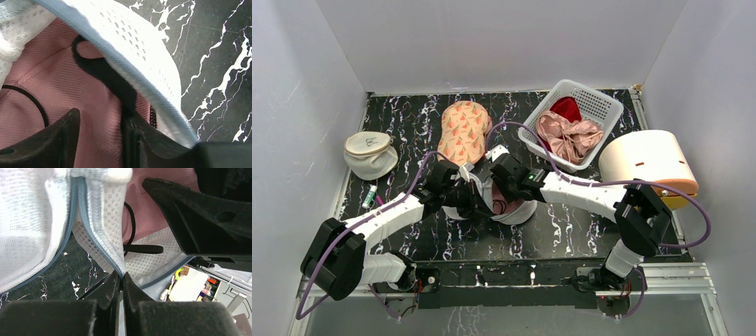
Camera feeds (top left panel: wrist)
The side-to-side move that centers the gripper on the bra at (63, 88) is 1.1 in left.
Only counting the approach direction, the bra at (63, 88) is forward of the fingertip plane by 0.9 in.
